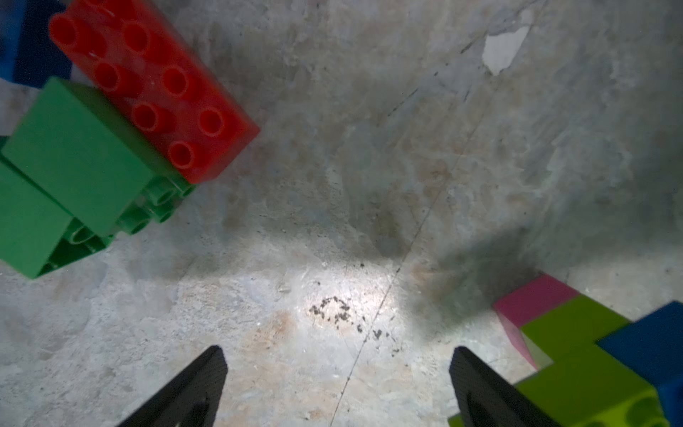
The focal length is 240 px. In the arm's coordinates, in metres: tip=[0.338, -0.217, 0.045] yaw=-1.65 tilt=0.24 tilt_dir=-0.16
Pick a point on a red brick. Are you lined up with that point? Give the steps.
Red brick: at (154, 88)
Where the gripper would land: (336, 302)
Offset right in the image ≈ -0.066 m
Offset up in the image ≈ 0.094 m
Image right, in the arm's axes = (cos(yaw), sin(yaw)) = (cos(-1.65), sin(-1.65)) = (-0.079, -0.997)
Image up, in the arm's axes = (-sin(yaw), cos(yaw)) = (0.997, -0.079)
Move = offset right * image right + offset up * image up = -0.066 * (-0.079, -0.997) + 0.094 * (0.997, -0.079) = (0.099, 0.058) m
New position = tip + move = (0.338, -0.217) + (0.099, 0.058) = (0.437, -0.159) m
Length of the move = sqrt(0.099^2 + 0.058^2) = 0.115 m
Lined up (within 0.02 m)? 0.115 >= 0.02, so no
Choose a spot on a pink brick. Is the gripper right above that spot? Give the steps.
Pink brick: at (531, 300)
Where the gripper would land: (336, 302)
Offset right in the image ≈ 0.099 m
Offset up in the image ≈ 0.006 m
Image right, in the arm's axes = (cos(yaw), sin(yaw)) = (cos(-1.65), sin(-1.65)) = (-0.079, -0.997)
Image up, in the arm's axes = (-sin(yaw), cos(yaw)) = (0.997, -0.079)
Move = offset right * image right + offset up * image up = 0.099 * (-0.079, -0.997) + 0.006 * (0.997, -0.079) = (-0.002, -0.099) m
New position = tip + move = (0.338, -0.217) + (-0.002, -0.099) = (0.336, -0.316) m
Length of the move = sqrt((-0.002)^2 + (-0.099)^2) = 0.099 m
Lined up (within 0.02 m)? 0.099 >= 0.02, so no
